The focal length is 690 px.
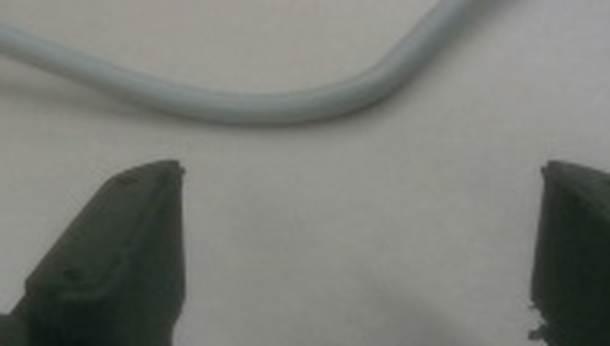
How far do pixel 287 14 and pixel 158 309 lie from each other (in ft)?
0.382

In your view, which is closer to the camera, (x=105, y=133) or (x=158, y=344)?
(x=158, y=344)

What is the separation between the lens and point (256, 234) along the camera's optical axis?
0.481ft

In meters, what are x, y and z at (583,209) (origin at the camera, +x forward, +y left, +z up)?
(0.087, -0.035, -0.005)

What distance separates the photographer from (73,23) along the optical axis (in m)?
0.182

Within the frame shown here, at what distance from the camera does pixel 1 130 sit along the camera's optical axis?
16.4cm

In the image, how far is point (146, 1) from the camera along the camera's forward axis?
0.609ft

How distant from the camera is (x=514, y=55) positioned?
17.4cm

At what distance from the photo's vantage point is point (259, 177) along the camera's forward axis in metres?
0.154

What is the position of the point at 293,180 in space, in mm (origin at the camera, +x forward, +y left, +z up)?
(154, 2, -2)

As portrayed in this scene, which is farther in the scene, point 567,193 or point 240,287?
point 240,287

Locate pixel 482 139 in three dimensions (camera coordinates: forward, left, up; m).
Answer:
(0.159, -0.041, 0.008)

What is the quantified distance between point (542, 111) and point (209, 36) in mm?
86

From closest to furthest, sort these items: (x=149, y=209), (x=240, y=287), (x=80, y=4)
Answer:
(x=149, y=209), (x=240, y=287), (x=80, y=4)

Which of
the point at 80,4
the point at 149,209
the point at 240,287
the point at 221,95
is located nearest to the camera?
the point at 149,209

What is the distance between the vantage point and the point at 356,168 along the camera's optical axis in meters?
0.155

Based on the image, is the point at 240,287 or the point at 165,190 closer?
the point at 165,190

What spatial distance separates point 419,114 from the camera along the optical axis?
164 millimetres

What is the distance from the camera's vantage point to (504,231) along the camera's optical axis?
0.146 m

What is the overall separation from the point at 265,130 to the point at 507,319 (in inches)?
2.68

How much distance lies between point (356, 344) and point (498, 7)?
101 mm

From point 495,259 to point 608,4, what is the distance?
0.087 m
